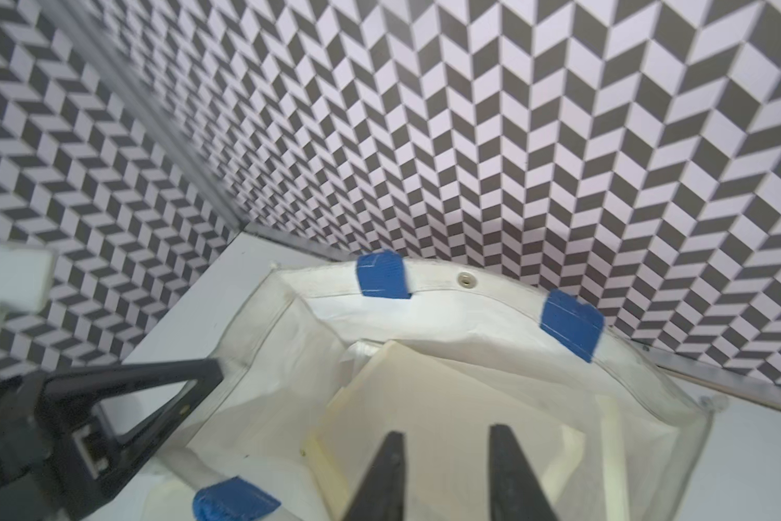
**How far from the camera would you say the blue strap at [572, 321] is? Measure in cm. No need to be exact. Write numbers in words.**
Twenty-four centimetres

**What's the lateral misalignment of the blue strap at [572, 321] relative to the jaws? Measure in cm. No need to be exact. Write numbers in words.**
Right: ten centimetres

